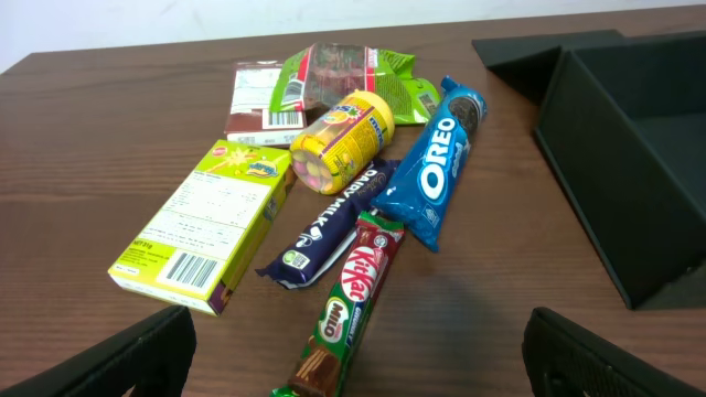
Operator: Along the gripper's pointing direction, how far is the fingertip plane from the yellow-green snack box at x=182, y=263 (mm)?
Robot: 125 millimeters
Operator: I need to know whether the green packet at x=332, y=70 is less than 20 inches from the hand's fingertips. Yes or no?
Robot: yes
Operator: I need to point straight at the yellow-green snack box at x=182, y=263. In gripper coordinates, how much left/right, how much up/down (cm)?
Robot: left by 11.6 centimeters, down by 7.2 centimeters
